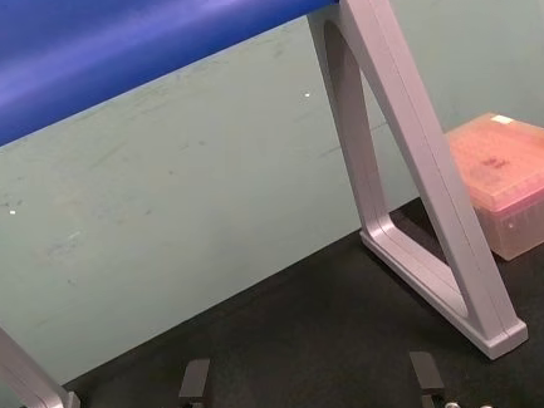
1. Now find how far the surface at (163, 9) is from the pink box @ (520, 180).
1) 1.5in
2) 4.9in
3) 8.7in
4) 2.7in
3) 8.7in
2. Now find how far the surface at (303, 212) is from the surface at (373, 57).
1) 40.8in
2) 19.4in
2) 19.4in
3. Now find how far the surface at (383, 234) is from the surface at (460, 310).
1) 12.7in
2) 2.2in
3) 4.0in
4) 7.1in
3) 4.0in
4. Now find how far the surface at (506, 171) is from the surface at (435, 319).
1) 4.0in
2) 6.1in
1) 4.0in
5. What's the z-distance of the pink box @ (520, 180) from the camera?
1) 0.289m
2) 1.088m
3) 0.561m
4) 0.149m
1) 0.289m
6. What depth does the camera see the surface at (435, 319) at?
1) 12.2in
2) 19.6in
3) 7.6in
1) 12.2in
